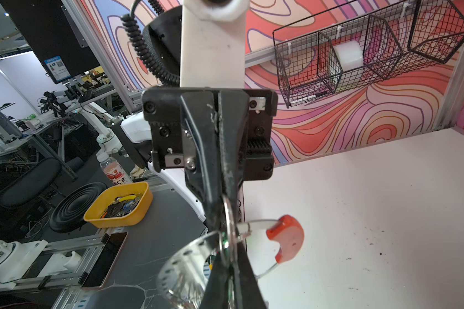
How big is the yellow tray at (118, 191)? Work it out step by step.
Physical size ≈ 25.6 cm
Edges: (86, 211), (151, 201)
Size in the image = √((151 − 86)² + (211 − 201)²) = 66 px
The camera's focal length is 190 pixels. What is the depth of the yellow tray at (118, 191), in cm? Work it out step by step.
Depth = focal length × physical size / size in the image = 190 × 25.6 / 66 = 73.7 cm
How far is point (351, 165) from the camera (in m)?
0.618
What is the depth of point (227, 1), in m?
0.101
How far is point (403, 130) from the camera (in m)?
0.696
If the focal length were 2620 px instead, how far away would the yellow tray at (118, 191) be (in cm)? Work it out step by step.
Depth = focal length × physical size / size in the image = 2620 × 25.6 / 66 = 1016.2 cm
